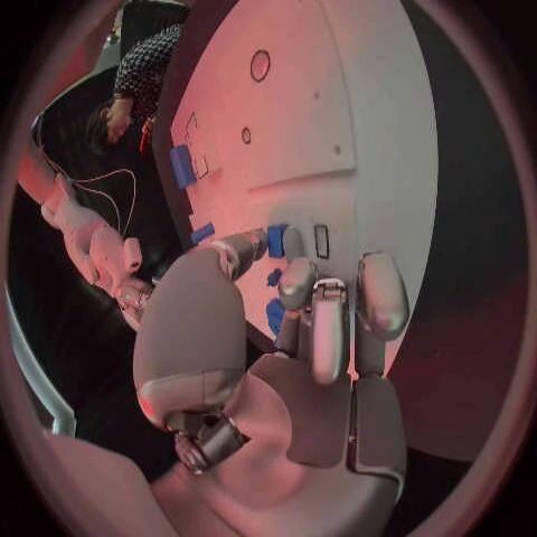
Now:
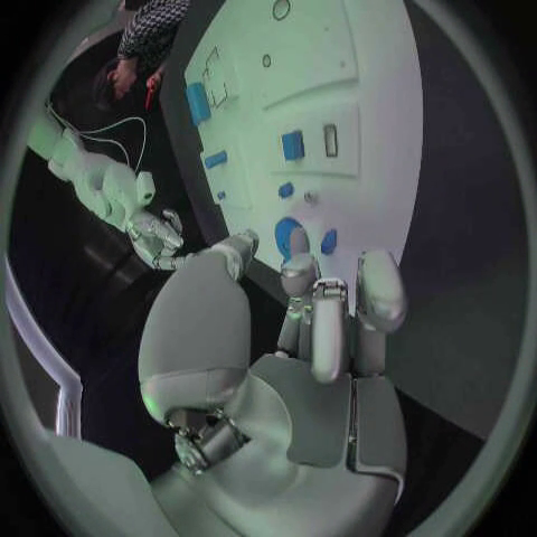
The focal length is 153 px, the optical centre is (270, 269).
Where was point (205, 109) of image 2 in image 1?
[190, 174]
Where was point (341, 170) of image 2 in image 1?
[334, 272]
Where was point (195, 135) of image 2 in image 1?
[184, 198]
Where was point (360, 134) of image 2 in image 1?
[356, 235]
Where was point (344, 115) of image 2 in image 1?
[337, 213]
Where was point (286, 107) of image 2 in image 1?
[272, 194]
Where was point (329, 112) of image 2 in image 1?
[320, 207]
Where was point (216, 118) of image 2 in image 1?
[201, 187]
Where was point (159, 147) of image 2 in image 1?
[152, 198]
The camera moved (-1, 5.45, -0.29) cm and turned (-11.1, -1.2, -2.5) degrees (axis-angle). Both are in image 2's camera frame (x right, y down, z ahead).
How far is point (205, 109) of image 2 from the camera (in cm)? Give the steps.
Same point in image 1: (190, 174)
Lens distortion: too large to triangulate
Depth by eye ≈ 19.6 cm
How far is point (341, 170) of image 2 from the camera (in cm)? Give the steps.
Same point in image 1: (334, 272)
Lens distortion: too large to triangulate
Depth by eye ≈ 12.0 cm
